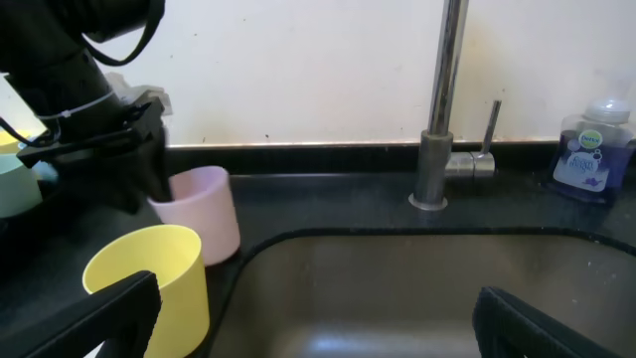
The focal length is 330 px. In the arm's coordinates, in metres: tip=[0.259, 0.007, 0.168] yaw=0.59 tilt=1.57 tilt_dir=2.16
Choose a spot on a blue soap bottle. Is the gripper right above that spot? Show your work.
Blue soap bottle: pixel (593, 149)
Where the gripper would land: below the image
Gap right in the image: about 0.317 m
Gap up in the image: about 0.290 m
Image right, in the arm's axes = (cos(yaw), sin(yaw)) = (cos(0.59), sin(0.59)) = (0.831, 0.556)
Image up, in the arm's axes = (-sin(yaw), cos(yaw)) = (-0.556, 0.831)
Move = gap right * image right + gap up * image up = 0.317 * (0.831, 0.556) + 0.290 * (-0.556, 0.831) = (0.102, 0.417) m
New position = tip + move = (0.259, 0.007) + (0.102, 0.417) = (0.361, 0.424) m
Length of the move = sqrt(0.102^2 + 0.417^2) = 0.429 m
Lined up (within 0.02 m)? 0.429 >= 0.02, so no
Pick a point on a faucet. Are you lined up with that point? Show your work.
Faucet: pixel (443, 99)
Where the gripper would land: below the image
Gap right in the image: about 0.130 m
Gap up in the image: about 0.281 m
Image right, in the arm's axes = (cos(yaw), sin(yaw)) = (cos(0.59), sin(0.59)) = (0.831, 0.556)
Image up, in the arm's axes = (-sin(yaw), cos(yaw)) = (-0.556, 0.831)
Move = gap right * image right + gap up * image up = 0.130 * (0.831, 0.556) + 0.281 * (-0.556, 0.831) = (-0.048, 0.306) m
New position = tip + move = (0.259, 0.007) + (-0.048, 0.306) = (0.211, 0.313) m
Length of the move = sqrt((-0.048)^2 + 0.306^2) = 0.310 m
Lined up (within 0.02 m)? 0.310 >= 0.02, so no
